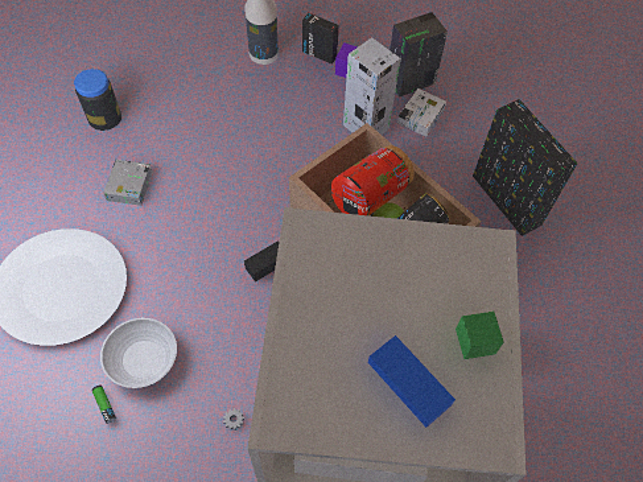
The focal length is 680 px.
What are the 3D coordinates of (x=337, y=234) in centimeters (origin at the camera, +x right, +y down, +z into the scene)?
(1.8, -0.7, 76.7)

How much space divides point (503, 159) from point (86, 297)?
2.687 ft

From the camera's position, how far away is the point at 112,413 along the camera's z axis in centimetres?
113.9

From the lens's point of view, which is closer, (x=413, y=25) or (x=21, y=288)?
(x=21, y=288)

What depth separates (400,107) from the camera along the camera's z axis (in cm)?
151.4

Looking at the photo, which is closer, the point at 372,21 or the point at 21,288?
the point at 21,288

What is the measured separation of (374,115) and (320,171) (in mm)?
179

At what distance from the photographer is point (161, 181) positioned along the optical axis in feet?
4.584

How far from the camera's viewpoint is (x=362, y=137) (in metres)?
1.337

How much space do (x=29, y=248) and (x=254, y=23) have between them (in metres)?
0.647

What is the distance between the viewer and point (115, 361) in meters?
1.189

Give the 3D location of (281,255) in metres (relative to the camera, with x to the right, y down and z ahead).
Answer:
(-0.043, 0.016, 0.751)

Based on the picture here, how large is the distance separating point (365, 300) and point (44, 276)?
0.784 metres

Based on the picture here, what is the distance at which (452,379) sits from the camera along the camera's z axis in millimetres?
683

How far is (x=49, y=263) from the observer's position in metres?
1.292

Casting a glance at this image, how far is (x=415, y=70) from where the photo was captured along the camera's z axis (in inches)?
58.13

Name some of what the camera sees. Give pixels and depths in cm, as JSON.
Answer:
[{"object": "bowl", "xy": [139, 353], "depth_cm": 120.5}, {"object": "battery", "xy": [103, 404], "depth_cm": 114.3}, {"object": "box", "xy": [417, 52], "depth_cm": 142.9}]

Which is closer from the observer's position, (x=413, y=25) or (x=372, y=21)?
(x=413, y=25)
